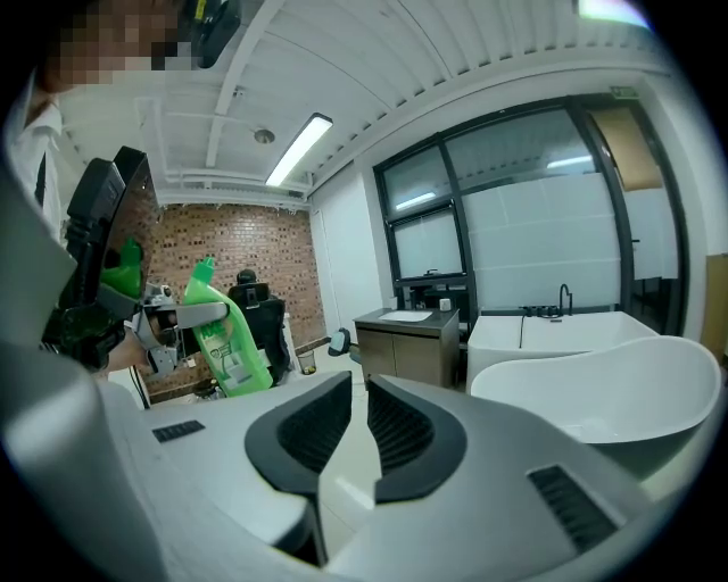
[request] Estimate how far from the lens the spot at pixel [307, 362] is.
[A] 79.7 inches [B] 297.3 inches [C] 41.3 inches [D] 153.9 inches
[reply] A
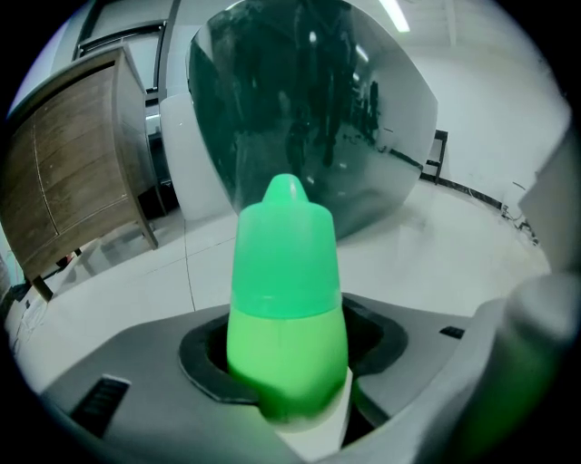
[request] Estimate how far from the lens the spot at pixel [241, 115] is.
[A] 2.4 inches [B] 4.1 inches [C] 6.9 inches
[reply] C
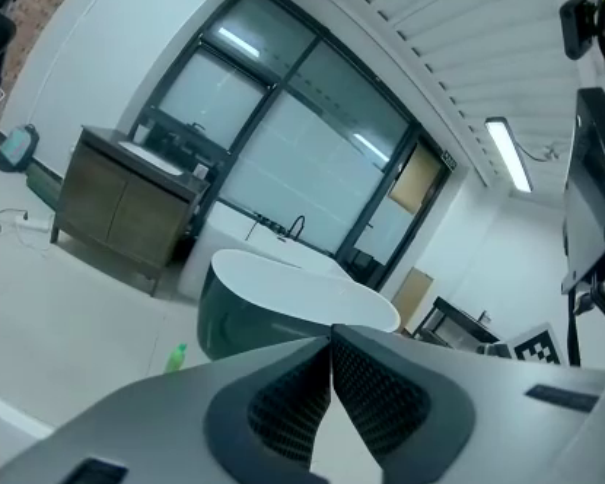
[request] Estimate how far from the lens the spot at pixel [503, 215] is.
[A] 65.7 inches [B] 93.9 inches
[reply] B
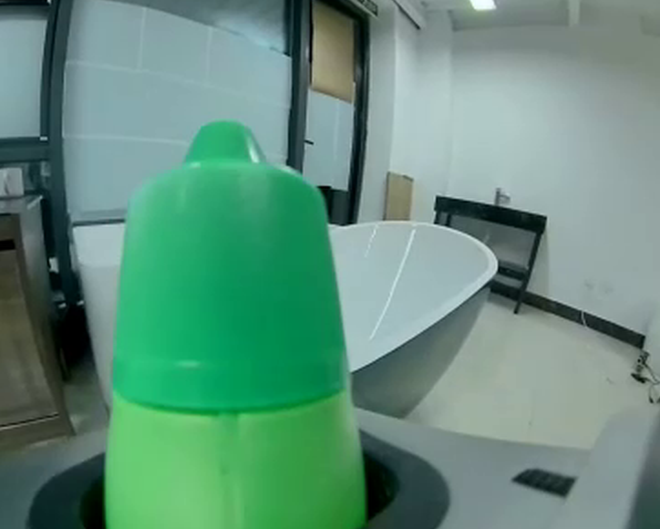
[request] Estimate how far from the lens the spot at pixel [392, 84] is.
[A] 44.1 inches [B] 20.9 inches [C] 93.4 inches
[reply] C
